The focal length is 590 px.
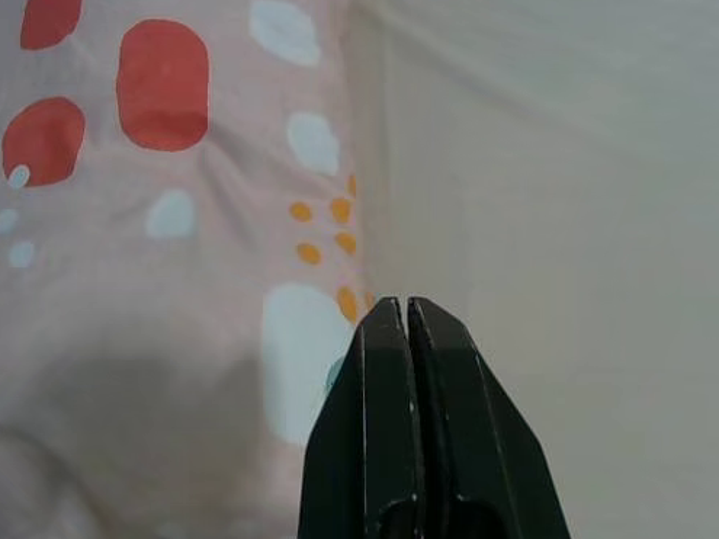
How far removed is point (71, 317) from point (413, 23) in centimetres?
34.7

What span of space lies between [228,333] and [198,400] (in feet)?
0.10

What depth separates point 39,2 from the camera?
0.32 metres

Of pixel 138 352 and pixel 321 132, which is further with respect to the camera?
pixel 321 132

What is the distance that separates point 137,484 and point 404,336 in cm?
20.2

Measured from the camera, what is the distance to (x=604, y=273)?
0.38 meters

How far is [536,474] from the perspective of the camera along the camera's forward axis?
7.4 centimetres

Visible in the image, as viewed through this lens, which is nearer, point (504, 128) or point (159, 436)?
point (159, 436)

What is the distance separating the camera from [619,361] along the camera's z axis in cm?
35.2

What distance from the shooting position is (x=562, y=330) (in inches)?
14.21

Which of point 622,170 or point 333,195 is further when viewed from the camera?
point 622,170

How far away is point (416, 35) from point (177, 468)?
0.36 m

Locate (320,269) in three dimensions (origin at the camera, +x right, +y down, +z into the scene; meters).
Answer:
(-0.019, 0.000, 0.289)

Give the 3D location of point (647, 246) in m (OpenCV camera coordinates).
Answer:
(0.183, -0.015, 0.380)

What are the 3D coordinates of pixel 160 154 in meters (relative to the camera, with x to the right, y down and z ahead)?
(-0.096, -0.055, 0.285)

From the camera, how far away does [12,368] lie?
24.9 cm

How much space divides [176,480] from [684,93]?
1.368ft

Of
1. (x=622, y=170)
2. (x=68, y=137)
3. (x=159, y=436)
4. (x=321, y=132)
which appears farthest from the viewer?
(x=622, y=170)

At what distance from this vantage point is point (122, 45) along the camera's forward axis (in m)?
0.30

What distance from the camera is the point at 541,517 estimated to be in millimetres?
69

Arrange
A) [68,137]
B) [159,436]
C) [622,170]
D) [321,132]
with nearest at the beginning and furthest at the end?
[159,436]
[68,137]
[321,132]
[622,170]

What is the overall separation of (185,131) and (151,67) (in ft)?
0.13

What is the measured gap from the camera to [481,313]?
36.7 cm
